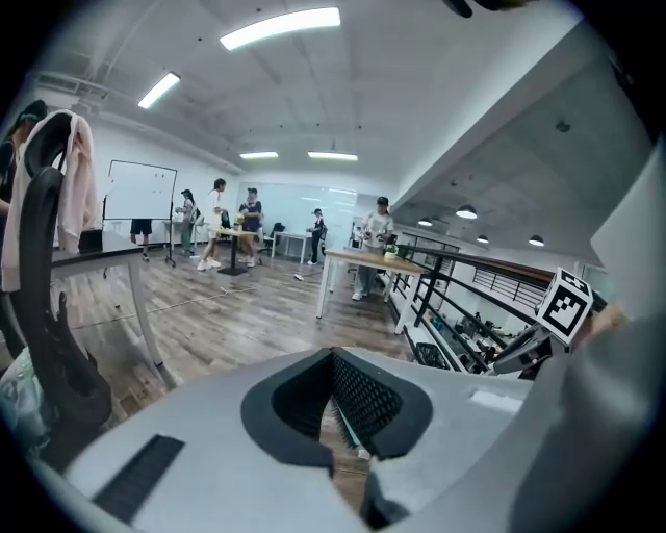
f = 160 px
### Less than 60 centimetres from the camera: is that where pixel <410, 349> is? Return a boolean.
false

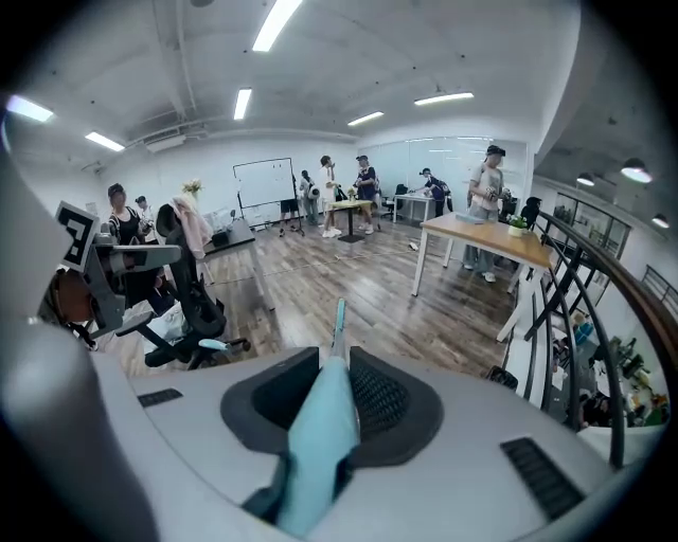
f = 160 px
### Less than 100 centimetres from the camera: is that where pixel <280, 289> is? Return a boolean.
false

